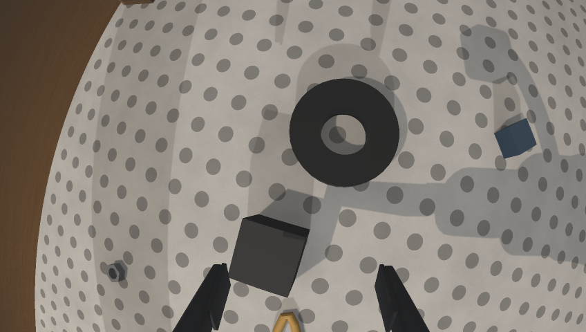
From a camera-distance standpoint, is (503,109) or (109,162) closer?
(503,109)

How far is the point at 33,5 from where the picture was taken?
1202 millimetres

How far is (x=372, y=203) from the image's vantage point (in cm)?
18.4

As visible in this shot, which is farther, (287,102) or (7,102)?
(7,102)

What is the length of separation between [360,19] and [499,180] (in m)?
0.170

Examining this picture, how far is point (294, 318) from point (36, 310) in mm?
358

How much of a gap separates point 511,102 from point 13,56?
8.374ft

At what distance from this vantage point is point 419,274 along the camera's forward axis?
174mm

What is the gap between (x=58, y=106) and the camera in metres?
0.982

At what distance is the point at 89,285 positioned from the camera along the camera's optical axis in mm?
207

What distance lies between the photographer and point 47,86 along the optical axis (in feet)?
3.338

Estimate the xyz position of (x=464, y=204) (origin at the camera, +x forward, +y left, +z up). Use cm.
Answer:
(17.5, -12.6, -2.8)

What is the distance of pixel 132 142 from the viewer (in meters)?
0.215

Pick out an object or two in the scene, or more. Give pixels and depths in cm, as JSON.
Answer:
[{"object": "block", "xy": [268, 254], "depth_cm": 15.2}, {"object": "nut", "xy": [112, 273], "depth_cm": 20.1}]

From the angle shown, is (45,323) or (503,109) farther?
(45,323)

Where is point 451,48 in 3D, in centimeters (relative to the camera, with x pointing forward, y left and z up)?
(18.8, -13.1, 9.8)

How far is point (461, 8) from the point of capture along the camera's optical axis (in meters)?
0.190

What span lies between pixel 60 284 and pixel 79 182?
0.420 feet
